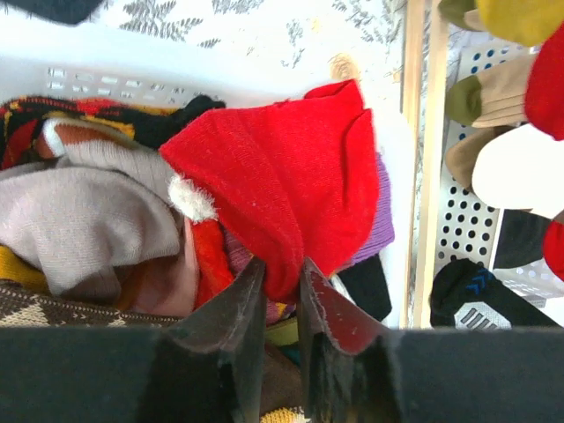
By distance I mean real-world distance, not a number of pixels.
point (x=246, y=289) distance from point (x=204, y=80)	11 cm
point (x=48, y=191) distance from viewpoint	15 cm
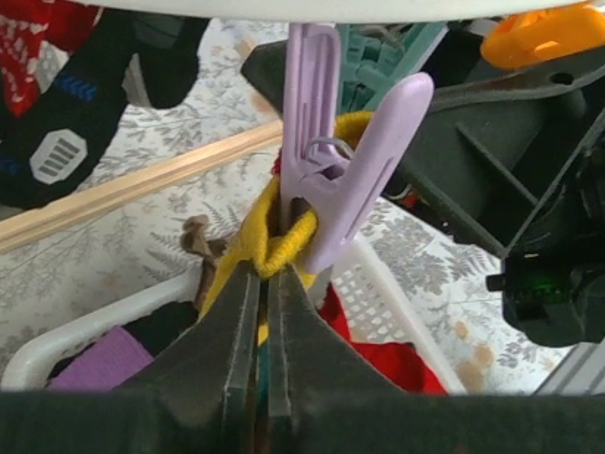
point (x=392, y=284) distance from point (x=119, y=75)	31 cm
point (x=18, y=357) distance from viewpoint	42 cm
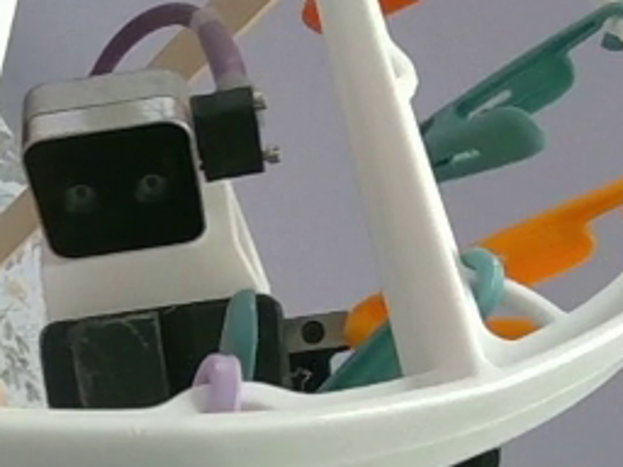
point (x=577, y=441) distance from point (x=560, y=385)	76 cm
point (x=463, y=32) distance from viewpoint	83 cm
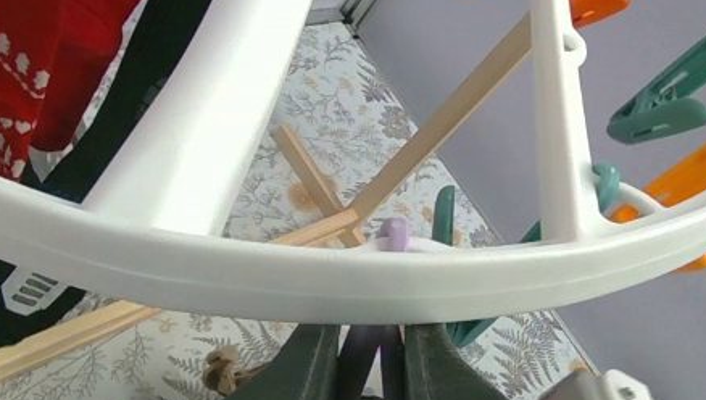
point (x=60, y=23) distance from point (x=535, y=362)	65 cm
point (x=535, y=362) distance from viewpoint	83 cm
